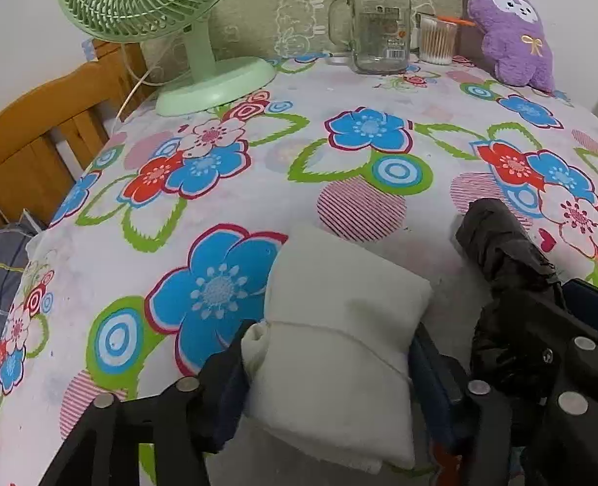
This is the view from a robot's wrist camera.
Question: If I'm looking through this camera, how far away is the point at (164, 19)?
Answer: 216mm.

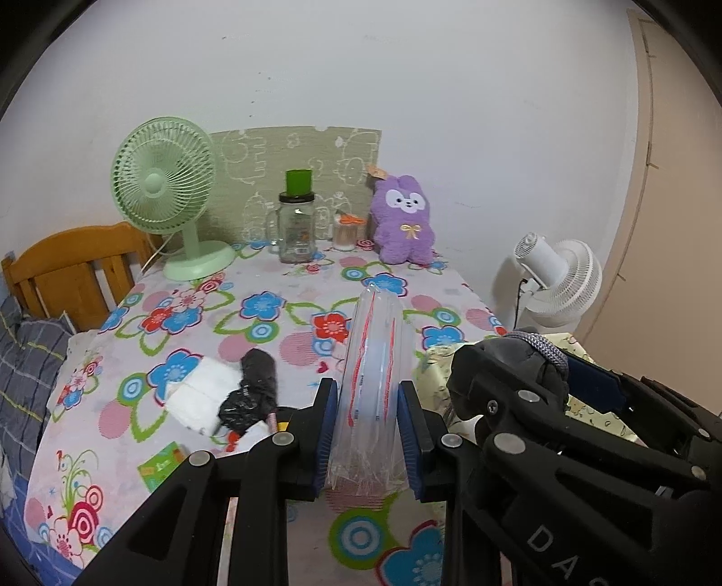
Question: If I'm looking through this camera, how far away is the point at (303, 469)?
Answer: 69mm.

